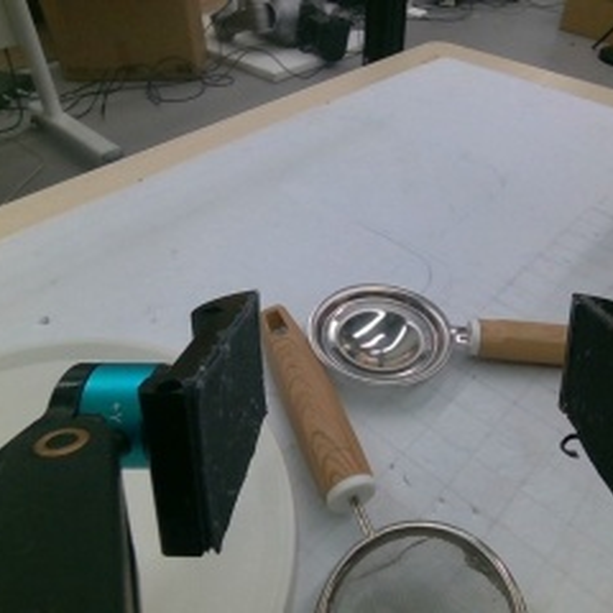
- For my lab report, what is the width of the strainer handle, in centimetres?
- 2.2 cm wide.
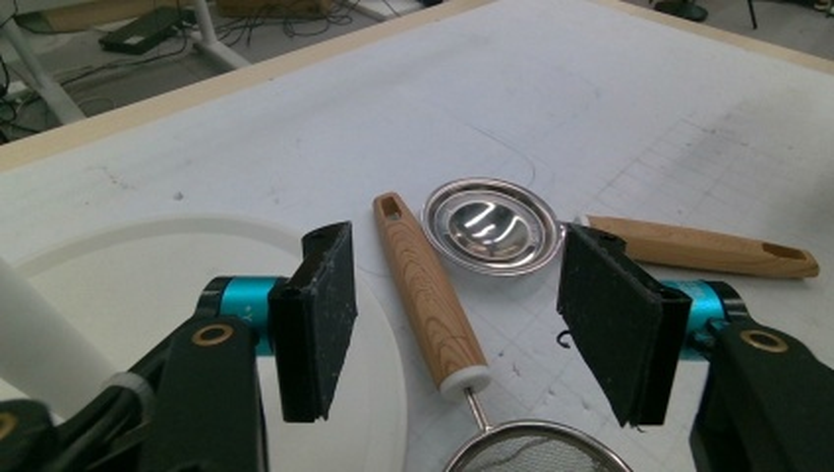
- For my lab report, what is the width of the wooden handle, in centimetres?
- 2.2 cm wide.
